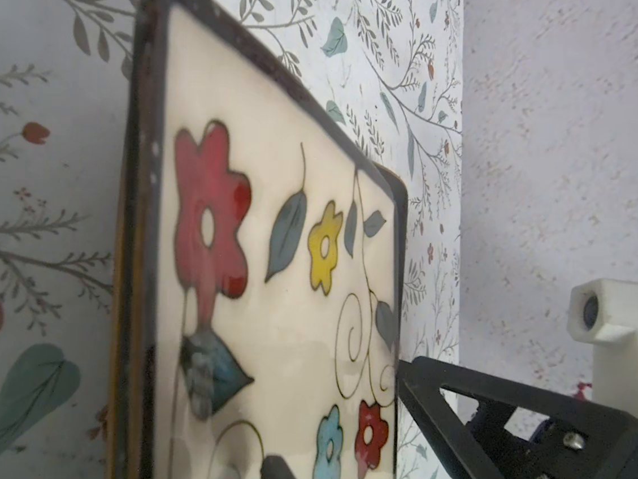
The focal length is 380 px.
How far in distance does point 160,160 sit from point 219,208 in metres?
0.020

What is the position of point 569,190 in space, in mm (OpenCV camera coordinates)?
(246, -45, 488)

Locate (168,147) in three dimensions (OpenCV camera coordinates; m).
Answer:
(-0.027, -0.016, 0.066)

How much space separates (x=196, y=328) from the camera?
0.077 metres

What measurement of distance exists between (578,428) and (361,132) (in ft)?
0.574

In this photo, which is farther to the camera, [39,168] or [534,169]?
[534,169]

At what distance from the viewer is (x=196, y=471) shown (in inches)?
3.06

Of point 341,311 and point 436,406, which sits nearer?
point 341,311

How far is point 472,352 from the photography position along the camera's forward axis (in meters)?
0.524

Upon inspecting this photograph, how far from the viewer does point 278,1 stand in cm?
18.6

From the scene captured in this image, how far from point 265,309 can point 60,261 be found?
0.060m

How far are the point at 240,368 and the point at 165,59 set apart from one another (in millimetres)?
68

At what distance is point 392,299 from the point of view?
209 millimetres

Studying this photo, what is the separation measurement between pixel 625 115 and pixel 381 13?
30.3 cm

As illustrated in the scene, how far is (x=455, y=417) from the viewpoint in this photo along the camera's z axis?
0.207 meters

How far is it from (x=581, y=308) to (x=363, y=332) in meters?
0.157

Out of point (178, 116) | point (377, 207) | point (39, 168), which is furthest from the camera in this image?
point (377, 207)

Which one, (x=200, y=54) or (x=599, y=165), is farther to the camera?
(x=599, y=165)

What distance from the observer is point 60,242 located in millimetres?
93

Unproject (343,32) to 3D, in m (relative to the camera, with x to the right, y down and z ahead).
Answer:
(0.010, -0.113, 0.242)

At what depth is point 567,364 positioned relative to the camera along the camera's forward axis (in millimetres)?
485

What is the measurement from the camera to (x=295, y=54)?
19.9 cm

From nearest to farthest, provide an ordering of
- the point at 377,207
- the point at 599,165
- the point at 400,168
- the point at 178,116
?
the point at 178,116
the point at 377,207
the point at 400,168
the point at 599,165
